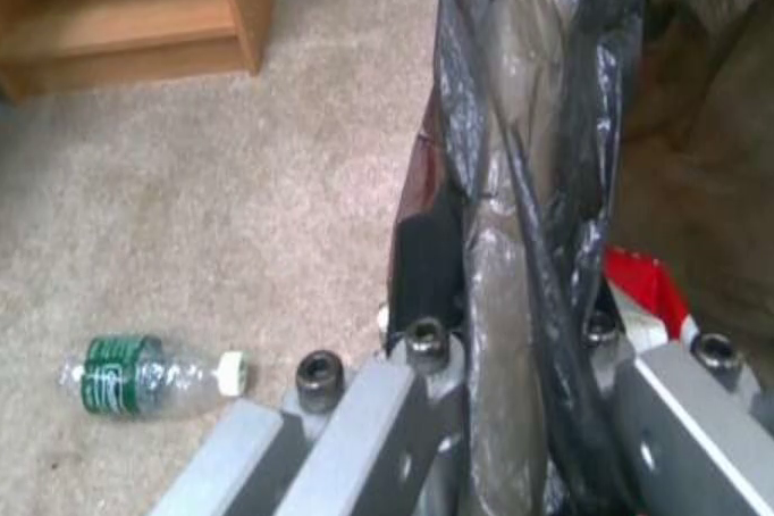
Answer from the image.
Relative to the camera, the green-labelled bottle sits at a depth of 23.2 in.
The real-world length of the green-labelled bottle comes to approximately 8.5 in.
